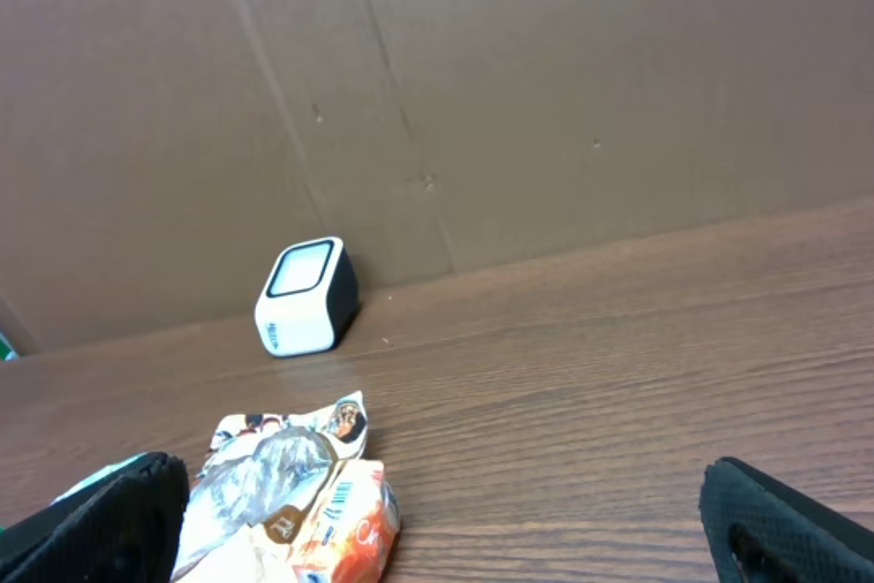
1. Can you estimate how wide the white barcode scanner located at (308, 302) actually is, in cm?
11.7cm
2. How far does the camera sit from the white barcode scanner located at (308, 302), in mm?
557mm
